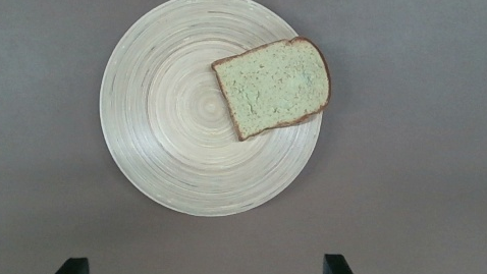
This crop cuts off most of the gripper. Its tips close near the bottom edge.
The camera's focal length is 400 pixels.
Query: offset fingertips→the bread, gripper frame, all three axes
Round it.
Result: Right by 6 centimetres; up by 7 centimetres; forward by 36 centimetres
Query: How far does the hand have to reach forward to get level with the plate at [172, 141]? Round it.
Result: 40 centimetres
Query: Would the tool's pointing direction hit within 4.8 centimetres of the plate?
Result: No
